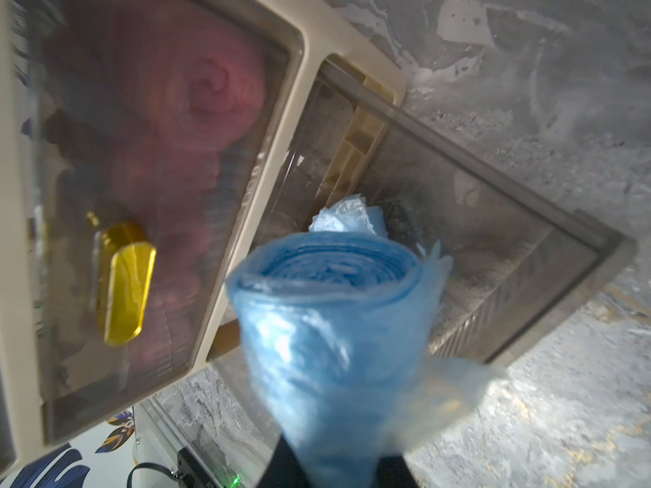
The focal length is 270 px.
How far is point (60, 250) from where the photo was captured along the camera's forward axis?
8.8cm

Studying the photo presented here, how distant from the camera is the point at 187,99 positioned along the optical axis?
8.7 centimetres

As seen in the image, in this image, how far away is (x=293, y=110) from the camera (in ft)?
0.345

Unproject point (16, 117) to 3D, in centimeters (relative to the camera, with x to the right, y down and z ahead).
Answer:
(-7.2, -2.8, 6.7)

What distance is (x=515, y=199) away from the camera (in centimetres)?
13.3

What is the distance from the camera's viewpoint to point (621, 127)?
0.351ft

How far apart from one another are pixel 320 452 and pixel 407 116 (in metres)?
0.159

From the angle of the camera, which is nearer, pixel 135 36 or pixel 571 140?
pixel 135 36

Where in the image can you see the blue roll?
[328,337]

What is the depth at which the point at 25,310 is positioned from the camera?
9.0 centimetres

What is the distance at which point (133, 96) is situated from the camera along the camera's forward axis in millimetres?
79

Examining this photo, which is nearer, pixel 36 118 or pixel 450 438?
pixel 36 118

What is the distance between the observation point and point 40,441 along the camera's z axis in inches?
4.85

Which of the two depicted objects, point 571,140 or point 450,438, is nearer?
point 571,140

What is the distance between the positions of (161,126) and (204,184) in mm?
24

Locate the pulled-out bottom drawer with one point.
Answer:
(595,256)

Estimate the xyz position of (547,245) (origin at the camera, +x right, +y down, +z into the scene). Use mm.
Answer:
(109, 1, 128)

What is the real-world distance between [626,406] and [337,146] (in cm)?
19.8

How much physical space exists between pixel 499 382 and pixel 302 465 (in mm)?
138
